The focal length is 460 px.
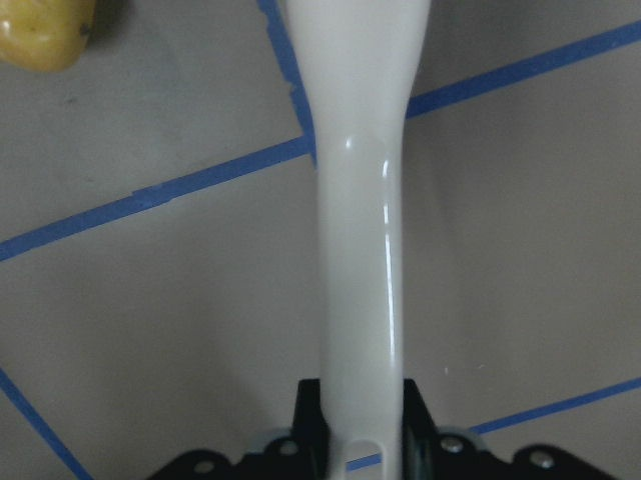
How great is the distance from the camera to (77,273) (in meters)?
0.27

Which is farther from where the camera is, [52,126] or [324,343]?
[52,126]

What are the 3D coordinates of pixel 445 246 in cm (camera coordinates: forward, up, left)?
(27.9, -0.6, -7.2)

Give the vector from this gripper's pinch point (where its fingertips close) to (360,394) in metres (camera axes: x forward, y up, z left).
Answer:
(-0.036, 0.018, 0.002)

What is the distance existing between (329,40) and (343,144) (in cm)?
2.5

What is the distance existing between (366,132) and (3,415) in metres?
0.33

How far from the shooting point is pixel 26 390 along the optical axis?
0.991ft

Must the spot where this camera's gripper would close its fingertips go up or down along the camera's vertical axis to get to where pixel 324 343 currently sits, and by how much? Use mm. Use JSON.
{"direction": "up", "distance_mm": 31}

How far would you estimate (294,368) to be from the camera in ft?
1.02

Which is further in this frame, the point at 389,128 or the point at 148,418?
the point at 148,418

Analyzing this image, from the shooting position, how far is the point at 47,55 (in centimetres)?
18.3

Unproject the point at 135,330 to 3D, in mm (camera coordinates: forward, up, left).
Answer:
(288, -58, 119)

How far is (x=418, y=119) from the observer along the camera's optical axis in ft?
0.80

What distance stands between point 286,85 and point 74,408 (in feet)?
0.84

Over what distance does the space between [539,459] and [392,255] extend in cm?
5.7

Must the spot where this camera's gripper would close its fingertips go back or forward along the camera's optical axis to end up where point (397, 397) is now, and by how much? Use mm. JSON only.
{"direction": "back", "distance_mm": 33}

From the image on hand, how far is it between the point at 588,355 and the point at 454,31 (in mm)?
243

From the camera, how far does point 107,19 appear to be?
0.698 ft

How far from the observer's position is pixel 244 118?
23.7 cm

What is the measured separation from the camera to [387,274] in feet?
0.40

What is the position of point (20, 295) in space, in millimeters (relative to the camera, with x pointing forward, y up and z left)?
(271, -35, 180)

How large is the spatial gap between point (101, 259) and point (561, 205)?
0.27 m

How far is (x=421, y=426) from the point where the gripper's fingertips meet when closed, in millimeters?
38

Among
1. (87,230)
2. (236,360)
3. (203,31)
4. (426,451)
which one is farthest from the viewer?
(236,360)

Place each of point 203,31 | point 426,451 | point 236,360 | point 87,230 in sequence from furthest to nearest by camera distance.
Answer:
1. point 236,360
2. point 87,230
3. point 203,31
4. point 426,451

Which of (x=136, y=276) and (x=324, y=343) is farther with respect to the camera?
(x=136, y=276)

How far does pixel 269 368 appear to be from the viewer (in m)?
0.31
